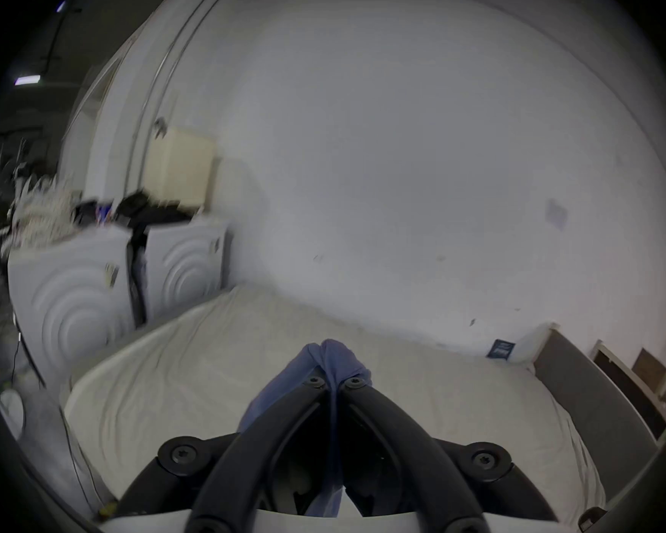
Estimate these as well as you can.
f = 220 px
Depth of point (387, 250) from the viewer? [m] Its depth is about 1.120 metres.
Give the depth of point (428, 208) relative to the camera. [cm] I'd say 102.3 centimetres.
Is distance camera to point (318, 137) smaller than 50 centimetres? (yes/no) No
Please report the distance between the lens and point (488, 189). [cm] Somewhere near 91.0 centimetres.
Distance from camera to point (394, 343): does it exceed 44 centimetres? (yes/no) Yes
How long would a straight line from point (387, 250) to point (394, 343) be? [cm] Roughly 48.8 centimetres in a straight line.
